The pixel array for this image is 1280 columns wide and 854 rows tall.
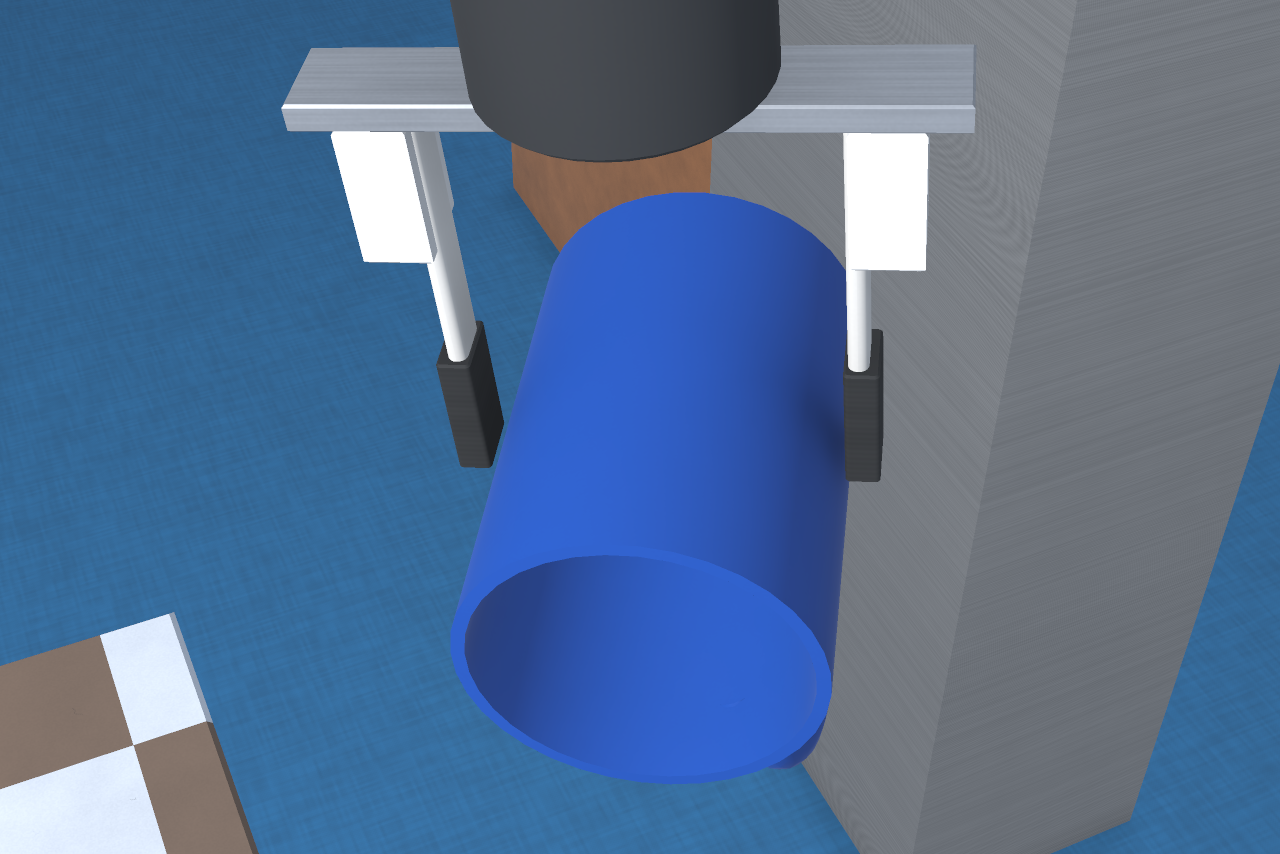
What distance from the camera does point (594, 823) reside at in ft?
4.86

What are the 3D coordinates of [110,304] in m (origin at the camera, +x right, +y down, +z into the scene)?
(-0.598, -0.138, 1.995)

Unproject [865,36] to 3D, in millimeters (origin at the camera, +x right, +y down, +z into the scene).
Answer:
(137, -237, 1072)

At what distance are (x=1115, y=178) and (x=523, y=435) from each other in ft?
2.20

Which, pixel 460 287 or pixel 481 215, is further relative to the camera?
pixel 481 215

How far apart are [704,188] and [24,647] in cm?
75.2

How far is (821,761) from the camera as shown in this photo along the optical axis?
4.854 ft

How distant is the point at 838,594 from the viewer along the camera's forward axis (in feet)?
1.21

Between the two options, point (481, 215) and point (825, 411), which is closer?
point (825, 411)

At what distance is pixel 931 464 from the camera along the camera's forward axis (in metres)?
1.15

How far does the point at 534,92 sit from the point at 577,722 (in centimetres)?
15.4

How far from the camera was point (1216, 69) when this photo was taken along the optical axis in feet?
3.10

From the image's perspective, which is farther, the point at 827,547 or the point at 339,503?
the point at 339,503

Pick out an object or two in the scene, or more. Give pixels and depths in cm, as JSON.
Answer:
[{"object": "mug", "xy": [680, 465], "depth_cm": 34.8}]

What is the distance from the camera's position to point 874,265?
13.17 inches

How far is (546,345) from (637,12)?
123 millimetres

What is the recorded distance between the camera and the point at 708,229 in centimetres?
39.9

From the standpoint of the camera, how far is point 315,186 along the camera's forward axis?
85.50 inches
